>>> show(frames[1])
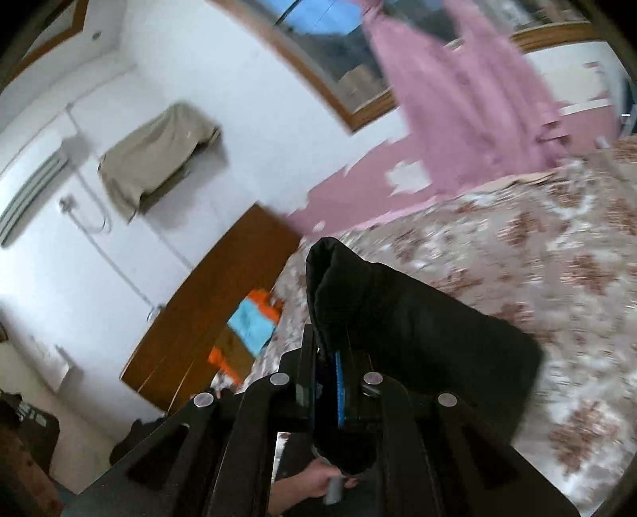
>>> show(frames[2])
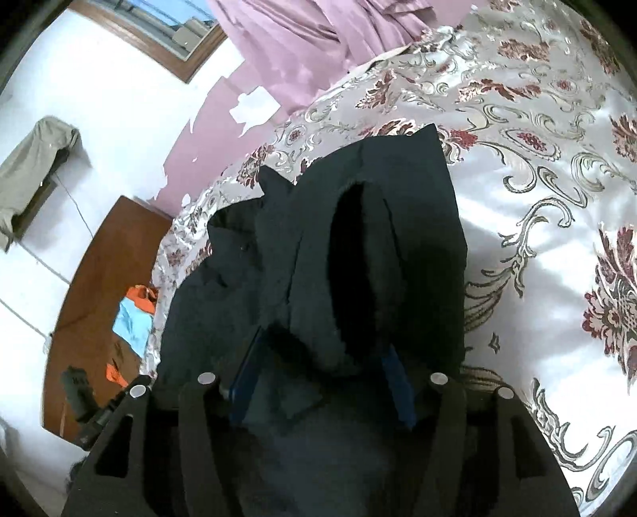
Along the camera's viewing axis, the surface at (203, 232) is 37 inches out.
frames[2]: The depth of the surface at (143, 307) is 36 inches.
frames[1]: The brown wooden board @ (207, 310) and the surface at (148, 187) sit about 31 inches from each other.
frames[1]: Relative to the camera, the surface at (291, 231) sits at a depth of 65 inches.
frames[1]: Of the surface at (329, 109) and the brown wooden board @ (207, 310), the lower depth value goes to the surface at (329, 109).
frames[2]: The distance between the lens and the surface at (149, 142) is 37 inches.
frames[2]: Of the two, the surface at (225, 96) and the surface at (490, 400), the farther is the surface at (225, 96).
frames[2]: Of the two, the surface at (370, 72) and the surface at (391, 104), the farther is the surface at (370, 72).
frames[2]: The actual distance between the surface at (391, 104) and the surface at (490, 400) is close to 22 inches.
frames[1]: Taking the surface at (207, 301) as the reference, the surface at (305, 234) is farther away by 18 inches.
